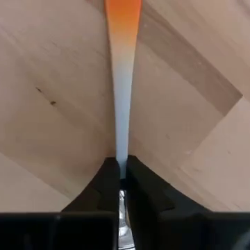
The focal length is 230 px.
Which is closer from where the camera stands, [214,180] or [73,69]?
[73,69]

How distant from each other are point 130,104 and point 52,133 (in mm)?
36

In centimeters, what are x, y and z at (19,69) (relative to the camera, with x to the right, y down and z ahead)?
(-4.2, -2.2, 8.7)

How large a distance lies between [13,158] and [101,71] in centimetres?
5.4

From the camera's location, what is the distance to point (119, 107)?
95mm

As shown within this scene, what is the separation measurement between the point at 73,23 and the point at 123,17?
20mm

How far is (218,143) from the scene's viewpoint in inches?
4.33

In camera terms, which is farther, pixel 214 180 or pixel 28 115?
pixel 214 180

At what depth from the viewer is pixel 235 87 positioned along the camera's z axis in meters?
0.105

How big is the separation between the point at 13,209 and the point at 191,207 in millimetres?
80

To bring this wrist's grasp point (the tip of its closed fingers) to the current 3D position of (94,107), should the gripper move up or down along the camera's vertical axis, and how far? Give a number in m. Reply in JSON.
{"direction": "up", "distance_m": 0.026}

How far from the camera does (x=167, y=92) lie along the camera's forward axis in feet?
0.329

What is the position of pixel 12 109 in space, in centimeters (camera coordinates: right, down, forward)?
(-4.7, -0.6, 9.0)

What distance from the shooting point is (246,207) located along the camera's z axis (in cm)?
12.1

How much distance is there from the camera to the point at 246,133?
4.39 inches

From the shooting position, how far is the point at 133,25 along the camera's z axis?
89 mm

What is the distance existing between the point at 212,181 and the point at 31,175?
0.086m

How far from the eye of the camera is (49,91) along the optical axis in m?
0.091

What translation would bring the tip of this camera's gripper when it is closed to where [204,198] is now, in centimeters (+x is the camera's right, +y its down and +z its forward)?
(4.0, 1.7, 0.6)

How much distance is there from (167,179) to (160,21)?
0.070 m

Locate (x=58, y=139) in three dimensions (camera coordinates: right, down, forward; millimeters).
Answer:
(-29, 6, 96)

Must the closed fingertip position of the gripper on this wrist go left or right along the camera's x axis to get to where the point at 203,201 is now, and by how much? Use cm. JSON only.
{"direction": "right", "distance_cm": 3.9}

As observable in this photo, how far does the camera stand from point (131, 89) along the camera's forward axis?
0.097 m

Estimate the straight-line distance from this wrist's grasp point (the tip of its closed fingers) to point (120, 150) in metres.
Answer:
0.013
